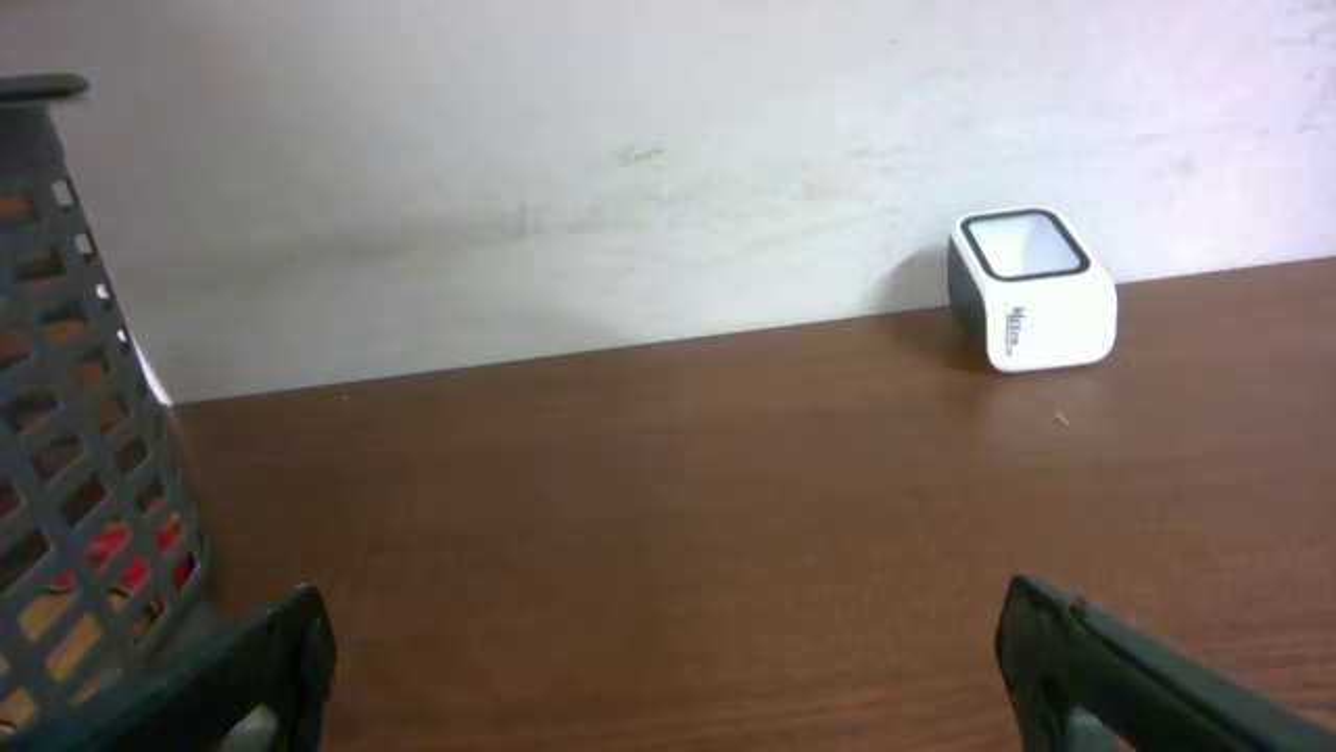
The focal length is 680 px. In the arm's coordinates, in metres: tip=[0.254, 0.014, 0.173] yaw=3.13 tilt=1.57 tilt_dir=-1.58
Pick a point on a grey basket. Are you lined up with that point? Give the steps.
Grey basket: pixel (105, 552)
Where the gripper would land if it went straight down: below the image
Offset right in the image ≈ -0.275 m
Offset up in the image ≈ 0.169 m
Image right, in the arm's axes = (cos(yaw), sin(yaw)) = (cos(3.13), sin(3.13)) = (-1.000, 0.012)
Image up, in the arm's axes = (-sin(yaw), cos(yaw)) = (-0.012, -1.000)
Move = offset right × image right + offset up × image up = -0.275 × (-1.000, 0.012) + 0.169 × (-0.012, -1.000) = (0.273, -0.172) m
New position = tip + move = (0.254, 0.014) + (0.273, -0.172) = (0.527, -0.158) m
Length of the move = √(0.273² + (-0.172)²) = 0.323 m
Lined up (within 0.02 m)? 0.323 ≥ 0.02, so no
